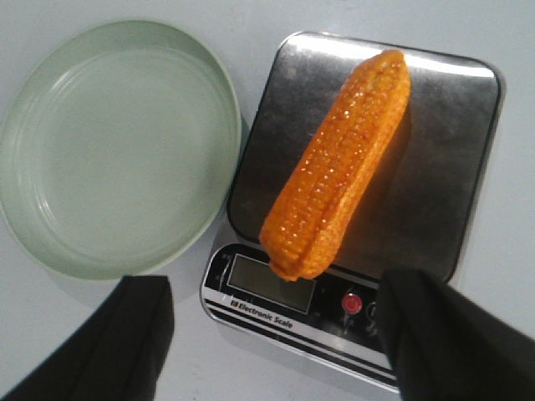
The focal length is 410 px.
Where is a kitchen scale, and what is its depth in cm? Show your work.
Location: (411, 219)
Edges: (241, 161), (464, 235)
Apparent size = sqrt((464 - 241)**2 + (235 - 161)**2) = 235 px
Physical size ~ 13.6 cm
Distance = focal length * physical size / apparent size = 410 * 13.6 / 235 = 23.7 cm
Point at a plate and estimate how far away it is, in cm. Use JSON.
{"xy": [121, 129], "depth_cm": 32.1}
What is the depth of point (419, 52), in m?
0.25
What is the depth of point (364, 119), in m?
0.21
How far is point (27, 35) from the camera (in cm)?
37.3
